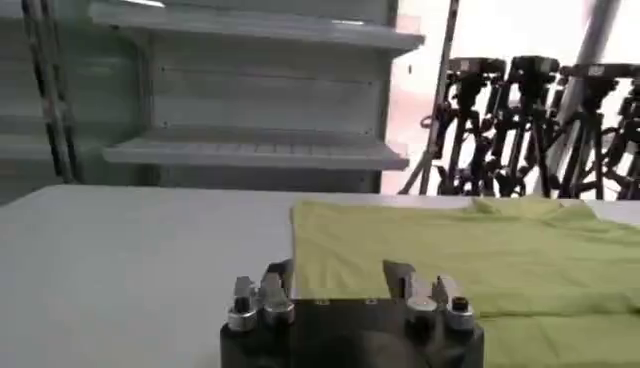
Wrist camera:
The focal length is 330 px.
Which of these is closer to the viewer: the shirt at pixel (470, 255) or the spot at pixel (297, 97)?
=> the shirt at pixel (470, 255)
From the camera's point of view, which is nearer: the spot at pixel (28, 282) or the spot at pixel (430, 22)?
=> the spot at pixel (28, 282)
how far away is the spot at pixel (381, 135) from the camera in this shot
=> 4.5 feet
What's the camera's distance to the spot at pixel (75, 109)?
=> 2.7 feet
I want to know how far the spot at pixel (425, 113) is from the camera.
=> 4.6 feet
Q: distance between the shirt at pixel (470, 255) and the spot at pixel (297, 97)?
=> 3.4 feet
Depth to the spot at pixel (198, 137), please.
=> 3.7 feet
